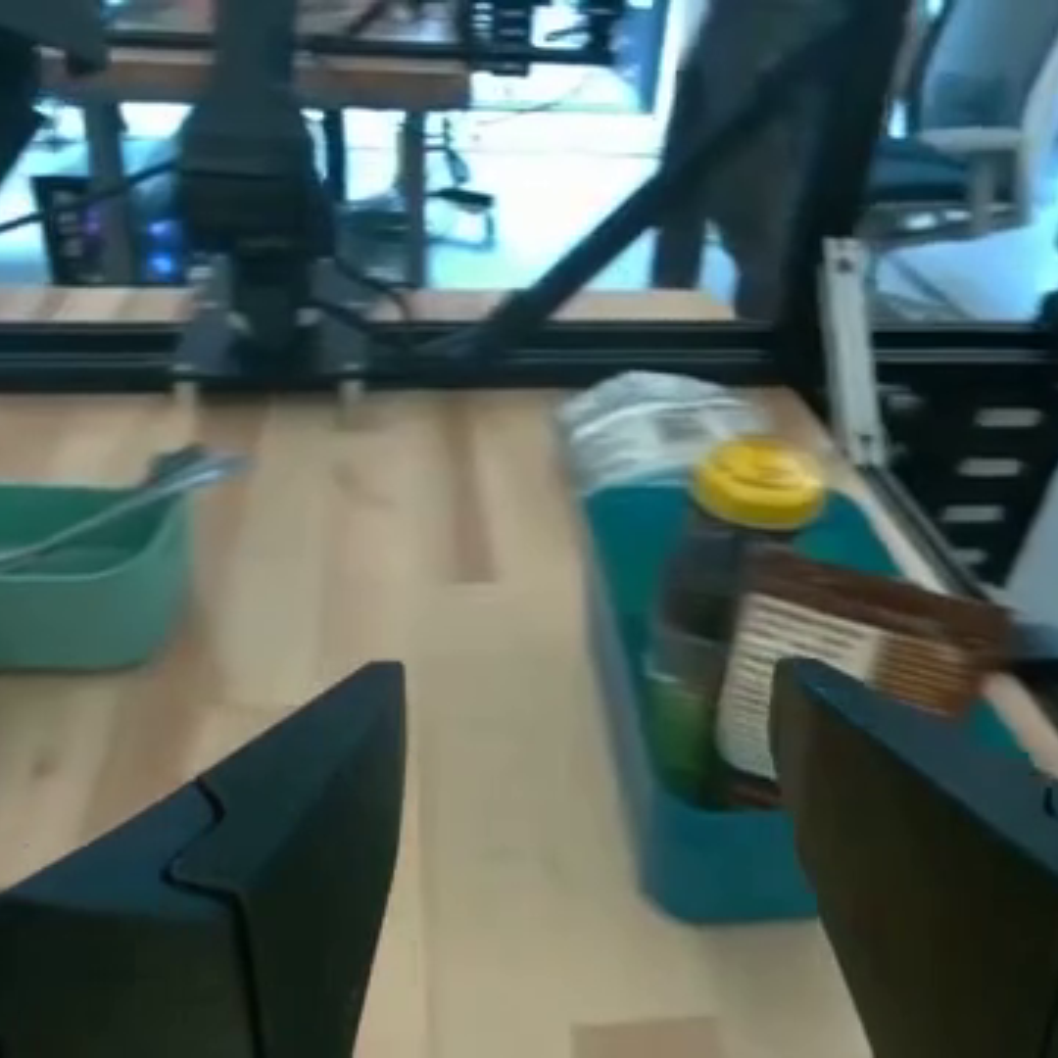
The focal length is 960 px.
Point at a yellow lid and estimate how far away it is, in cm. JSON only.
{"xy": [756, 474], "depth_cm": 35.6}
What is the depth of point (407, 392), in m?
0.646
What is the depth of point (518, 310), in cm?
63.6
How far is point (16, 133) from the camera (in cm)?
32.2
